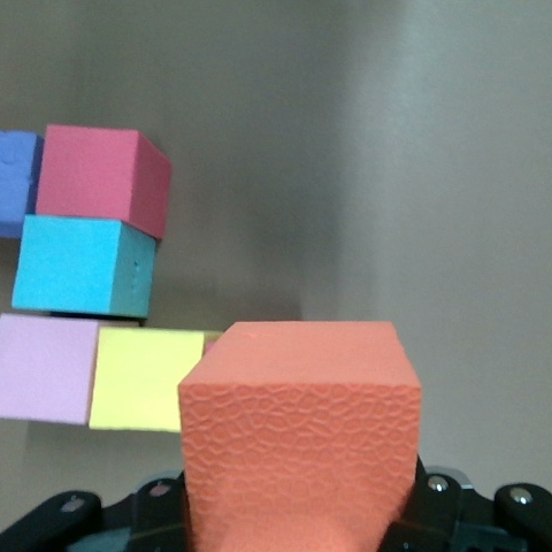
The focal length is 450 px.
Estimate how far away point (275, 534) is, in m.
0.11
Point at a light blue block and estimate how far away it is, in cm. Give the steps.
Location: (82, 265)
Edge pixels: (81, 313), (88, 219)
Size in the image = sqrt((88 - 81)^2 + (313 - 219)^2) = 94 px
Actual size: about 5.8 cm
Distance = focal length * actual size / size in the image = 450 * 5.8 / 94 = 27.8 cm
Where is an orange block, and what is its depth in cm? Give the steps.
Location: (303, 411)
Edge pixels: (182, 437), (418, 437)
Size in the image = 418 - 182 = 236 px
Actual size: about 5.6 cm
Distance = focal length * actual size / size in the image = 450 * 5.6 / 236 = 10.7 cm
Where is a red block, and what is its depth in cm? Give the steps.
Location: (100, 173)
Edge pixels: (100, 217), (113, 129)
Size in the image = sqrt((113 - 100)^2 + (217 - 129)^2) = 89 px
Actual size: about 5.8 cm
Distance = focal length * actual size / size in the image = 450 * 5.8 / 89 = 29.3 cm
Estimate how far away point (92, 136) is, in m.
0.28
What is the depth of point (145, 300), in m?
0.32
